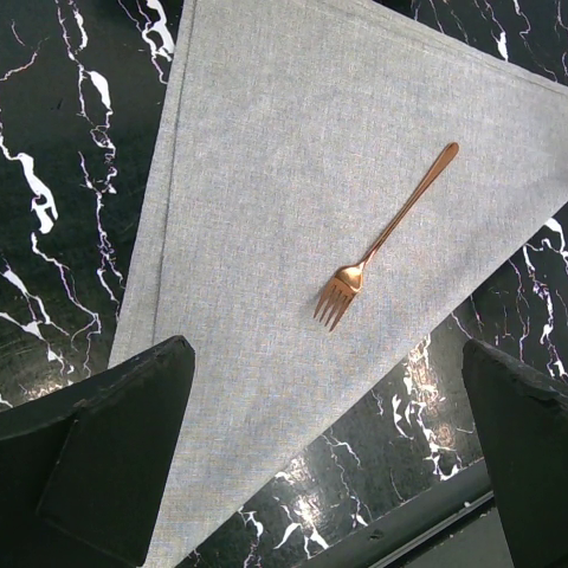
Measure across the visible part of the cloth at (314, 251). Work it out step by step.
True size ≈ 26.2 cm
Endpoints: (167, 96), (407, 349)
Size in pixels = sqrt((407 - 167)^2 + (349 - 96)^2) = 349 px
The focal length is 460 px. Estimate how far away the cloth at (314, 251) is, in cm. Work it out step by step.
Depth = focal length * true size / size in pixels = 460 * 26.2 / 349 = 34.5 cm
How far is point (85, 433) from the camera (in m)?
0.088
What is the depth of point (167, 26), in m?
0.331
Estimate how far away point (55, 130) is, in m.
0.297
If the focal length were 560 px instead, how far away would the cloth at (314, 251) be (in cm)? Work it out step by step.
Depth = focal length * true size / size in pixels = 560 * 26.2 / 349 = 42.0 cm
